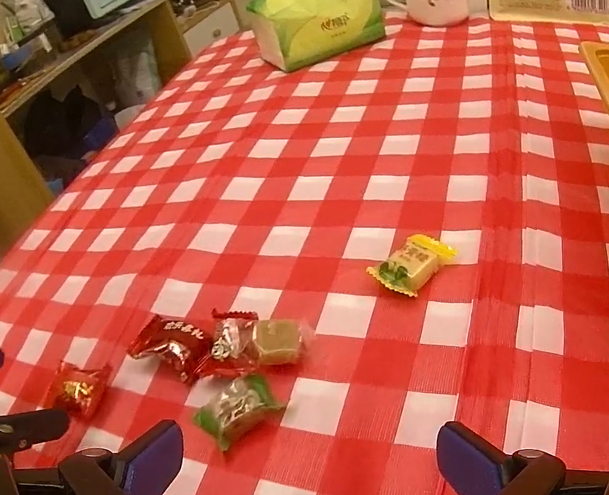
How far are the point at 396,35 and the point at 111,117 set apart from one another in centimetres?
94.2

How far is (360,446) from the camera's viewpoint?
0.650 feet

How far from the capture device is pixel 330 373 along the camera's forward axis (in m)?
0.231

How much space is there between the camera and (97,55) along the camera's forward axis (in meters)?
1.269

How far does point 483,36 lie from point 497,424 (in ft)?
1.533

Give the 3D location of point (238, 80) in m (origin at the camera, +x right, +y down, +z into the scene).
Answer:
(-0.081, -0.209, 0.564)

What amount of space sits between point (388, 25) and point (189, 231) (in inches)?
15.94

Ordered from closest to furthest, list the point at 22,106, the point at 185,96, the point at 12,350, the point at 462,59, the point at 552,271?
1. the point at 552,271
2. the point at 12,350
3. the point at 462,59
4. the point at 185,96
5. the point at 22,106

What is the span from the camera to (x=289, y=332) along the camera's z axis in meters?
0.239

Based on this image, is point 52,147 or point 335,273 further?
point 52,147

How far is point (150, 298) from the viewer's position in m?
0.305

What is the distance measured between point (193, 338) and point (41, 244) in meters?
0.256

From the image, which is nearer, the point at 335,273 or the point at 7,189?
the point at 335,273

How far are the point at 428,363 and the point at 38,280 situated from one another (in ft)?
1.078

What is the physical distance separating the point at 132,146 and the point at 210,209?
206mm

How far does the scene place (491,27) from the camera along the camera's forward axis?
0.512 m

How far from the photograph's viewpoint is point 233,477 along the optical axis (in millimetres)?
203

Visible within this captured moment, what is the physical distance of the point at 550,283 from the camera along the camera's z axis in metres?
0.232

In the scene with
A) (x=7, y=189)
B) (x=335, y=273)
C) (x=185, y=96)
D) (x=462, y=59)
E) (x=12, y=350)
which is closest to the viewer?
(x=335, y=273)

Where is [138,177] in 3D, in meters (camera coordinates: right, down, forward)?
(-0.160, -0.071, 0.443)

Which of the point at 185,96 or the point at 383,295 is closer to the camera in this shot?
the point at 383,295

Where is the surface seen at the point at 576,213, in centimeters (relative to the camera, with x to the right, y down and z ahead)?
(17.0, -2.6, 26.5)

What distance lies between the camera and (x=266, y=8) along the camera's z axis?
0.503 m
